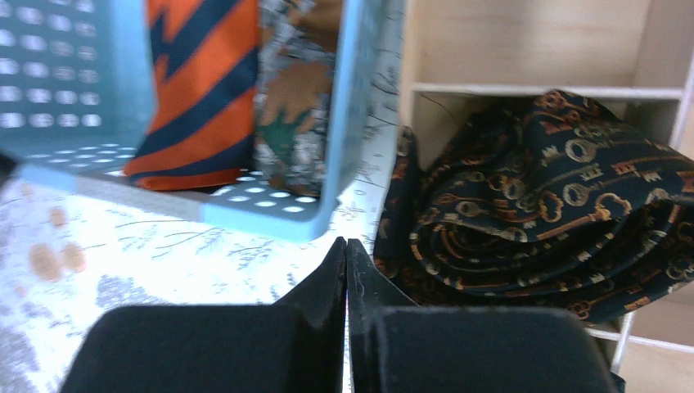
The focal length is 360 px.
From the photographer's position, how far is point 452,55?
0.196 meters

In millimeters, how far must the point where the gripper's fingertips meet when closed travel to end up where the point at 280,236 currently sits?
32

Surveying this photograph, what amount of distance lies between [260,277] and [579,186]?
0.216 metres

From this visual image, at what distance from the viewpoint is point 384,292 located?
0.086 metres

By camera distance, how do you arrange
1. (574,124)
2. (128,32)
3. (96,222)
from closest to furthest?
(574,124) → (128,32) → (96,222)

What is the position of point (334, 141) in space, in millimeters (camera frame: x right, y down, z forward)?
(-7, -24, 145)

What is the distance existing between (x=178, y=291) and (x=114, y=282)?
0.067m

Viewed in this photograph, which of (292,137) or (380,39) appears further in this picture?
(380,39)

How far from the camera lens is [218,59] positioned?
0.222 meters

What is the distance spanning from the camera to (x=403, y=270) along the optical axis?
0.562ft

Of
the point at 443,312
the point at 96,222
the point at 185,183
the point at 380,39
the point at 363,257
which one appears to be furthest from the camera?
the point at 96,222

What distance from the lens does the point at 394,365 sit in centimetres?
3.1

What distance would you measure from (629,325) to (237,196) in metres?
0.195

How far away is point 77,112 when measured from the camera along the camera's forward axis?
235 mm

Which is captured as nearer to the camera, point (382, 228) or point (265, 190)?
point (382, 228)

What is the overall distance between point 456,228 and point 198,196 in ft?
0.424

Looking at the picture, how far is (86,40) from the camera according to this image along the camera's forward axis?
0.758ft

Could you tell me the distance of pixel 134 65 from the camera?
25.2 cm

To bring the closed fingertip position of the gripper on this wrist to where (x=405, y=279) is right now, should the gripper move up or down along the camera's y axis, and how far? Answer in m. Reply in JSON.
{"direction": "down", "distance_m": 0.020}

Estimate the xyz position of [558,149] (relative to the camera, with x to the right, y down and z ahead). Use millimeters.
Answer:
(79, -20, 134)

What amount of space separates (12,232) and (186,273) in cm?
19.1

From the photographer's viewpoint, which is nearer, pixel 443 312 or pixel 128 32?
pixel 443 312

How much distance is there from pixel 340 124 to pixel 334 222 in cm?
10.9

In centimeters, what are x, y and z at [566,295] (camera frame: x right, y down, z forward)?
(9.4, 4.1, 15.3)

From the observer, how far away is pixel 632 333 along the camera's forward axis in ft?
0.546

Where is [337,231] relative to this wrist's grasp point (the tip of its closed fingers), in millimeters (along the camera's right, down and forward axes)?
(-8, 3, 94)

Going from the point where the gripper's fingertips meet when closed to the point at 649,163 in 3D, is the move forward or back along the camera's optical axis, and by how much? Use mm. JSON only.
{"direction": "back", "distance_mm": 31}
